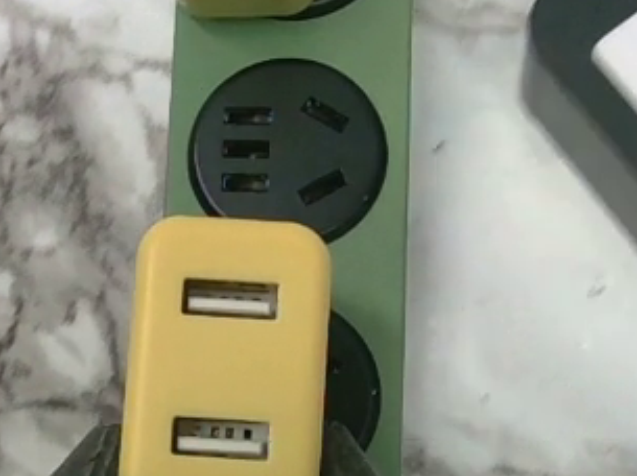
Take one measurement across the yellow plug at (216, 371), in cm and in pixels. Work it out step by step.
Actual span ~ 2.5 cm
Endpoints: (128, 366), (324, 379)
Span in the image = sqrt((324 - 128)**2 + (379 - 366)**2) = 196 px
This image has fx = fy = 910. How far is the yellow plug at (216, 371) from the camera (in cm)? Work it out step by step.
Depth = focal length * actual span / span in the image = 910 * 2.5 / 196 = 11.6 cm
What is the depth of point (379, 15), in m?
0.167
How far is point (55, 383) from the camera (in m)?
0.210
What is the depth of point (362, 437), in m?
0.157
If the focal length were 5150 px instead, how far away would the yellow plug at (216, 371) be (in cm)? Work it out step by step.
Depth = focal length * actual span / span in the image = 5150 * 2.5 / 196 = 65.7 cm
